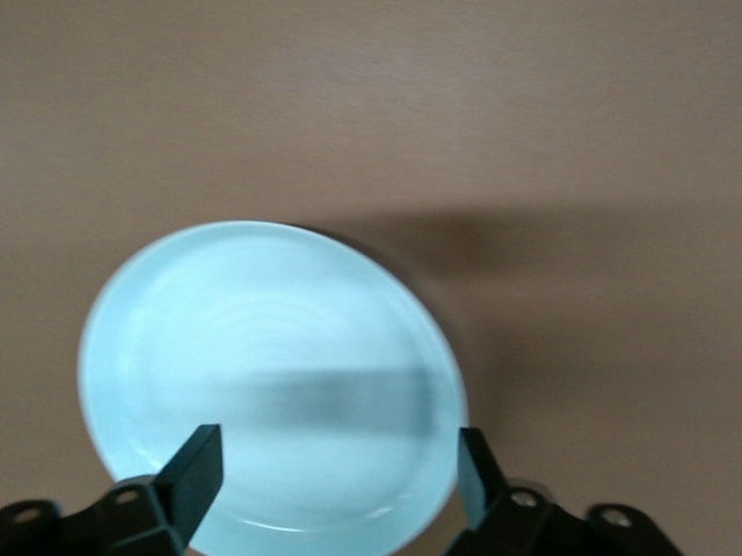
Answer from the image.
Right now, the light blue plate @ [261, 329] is eight centimetres from the gripper tips.
